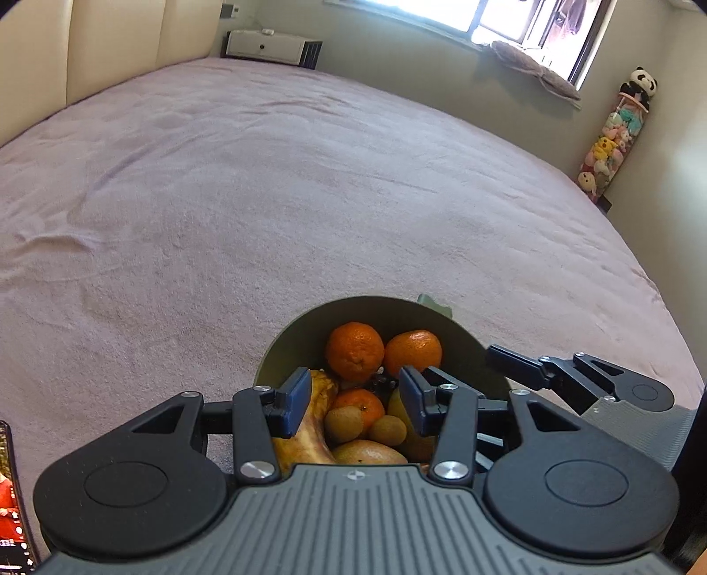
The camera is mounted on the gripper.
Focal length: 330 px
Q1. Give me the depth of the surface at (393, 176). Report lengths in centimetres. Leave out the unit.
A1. 59.3

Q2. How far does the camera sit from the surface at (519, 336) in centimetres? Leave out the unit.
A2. 37.9

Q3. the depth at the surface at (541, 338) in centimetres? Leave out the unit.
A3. 39.0

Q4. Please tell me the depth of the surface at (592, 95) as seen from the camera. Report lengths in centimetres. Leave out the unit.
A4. 153.0

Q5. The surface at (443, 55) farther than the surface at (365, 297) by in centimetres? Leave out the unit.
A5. 135.1

